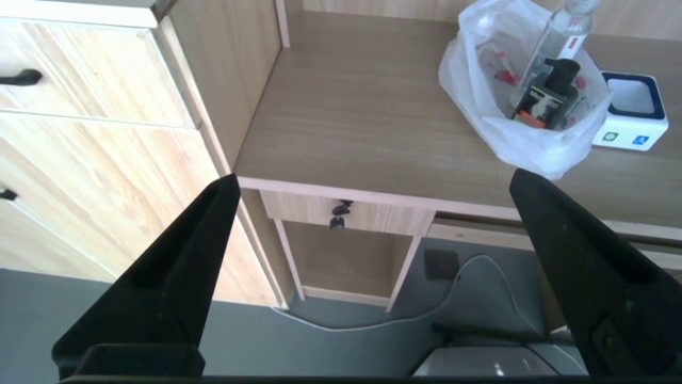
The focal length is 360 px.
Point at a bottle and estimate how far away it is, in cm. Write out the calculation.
Location: (550, 96)
Opposite edges: (531, 82), (570, 106)
Apparent size = √((570 - 531)² + (106 - 82)²) = 46 px
Physical size ≈ 5.9 cm
Depth = focal length × physical size / apparent size = 360 × 5.9 / 46 = 46.2 cm
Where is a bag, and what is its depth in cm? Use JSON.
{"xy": [513, 22], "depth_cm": 59.5}
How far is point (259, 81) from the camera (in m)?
0.582
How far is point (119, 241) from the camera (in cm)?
73.2
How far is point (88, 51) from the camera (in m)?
0.338
